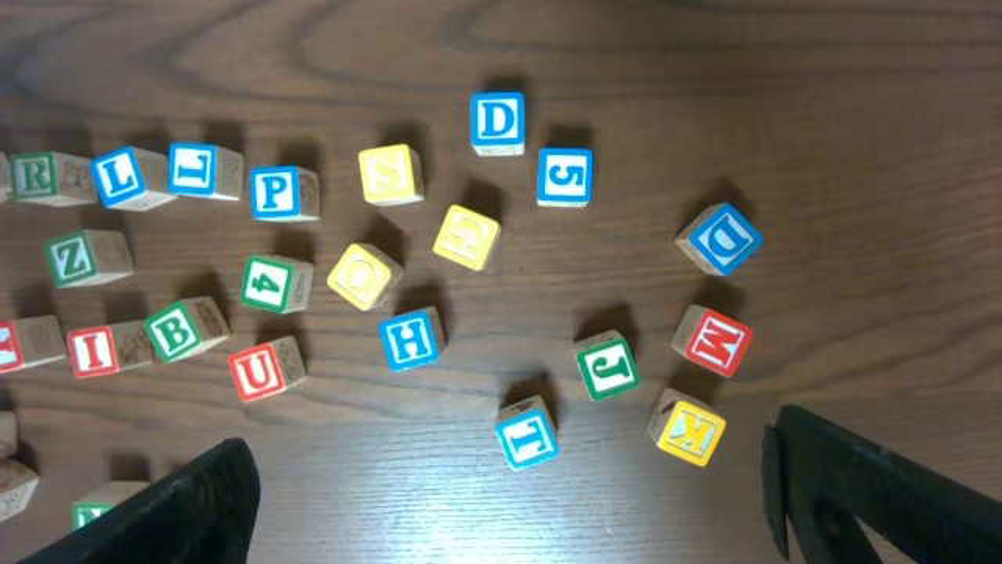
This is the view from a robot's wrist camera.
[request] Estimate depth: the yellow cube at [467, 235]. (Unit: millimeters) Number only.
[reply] 295
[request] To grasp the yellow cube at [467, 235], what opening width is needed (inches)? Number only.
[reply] 1.2
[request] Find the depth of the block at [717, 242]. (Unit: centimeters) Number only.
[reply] 28.2
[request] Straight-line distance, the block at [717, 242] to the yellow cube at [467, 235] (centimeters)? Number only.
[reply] 14.1
